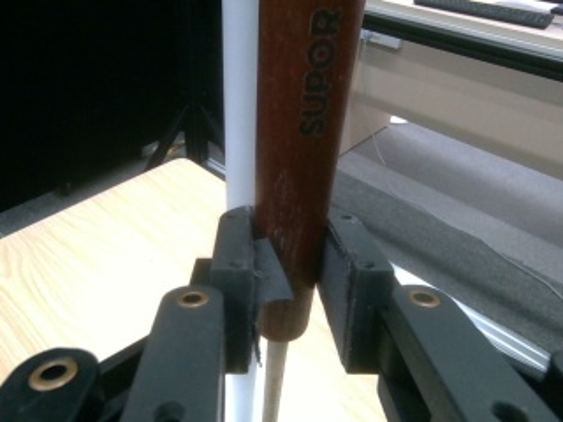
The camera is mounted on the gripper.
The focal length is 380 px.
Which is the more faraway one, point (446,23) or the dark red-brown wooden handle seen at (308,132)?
point (446,23)
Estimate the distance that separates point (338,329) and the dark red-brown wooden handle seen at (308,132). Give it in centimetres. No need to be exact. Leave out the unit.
4
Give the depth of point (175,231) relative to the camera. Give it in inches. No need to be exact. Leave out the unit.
22
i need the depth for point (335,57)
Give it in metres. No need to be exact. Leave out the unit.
0.07
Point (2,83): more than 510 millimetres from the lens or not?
yes
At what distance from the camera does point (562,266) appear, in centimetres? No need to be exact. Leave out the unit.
185
